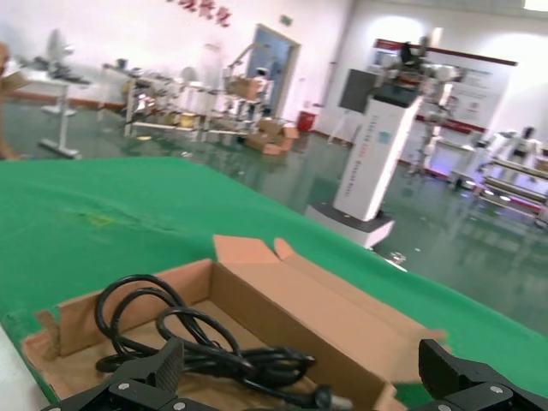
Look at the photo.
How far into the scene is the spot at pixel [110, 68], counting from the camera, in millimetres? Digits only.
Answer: 4181
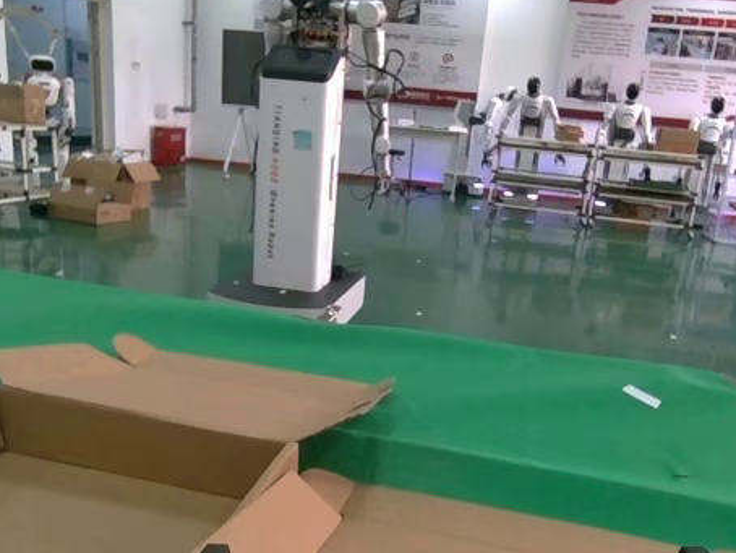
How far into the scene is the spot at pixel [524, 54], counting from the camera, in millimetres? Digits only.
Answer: 6325
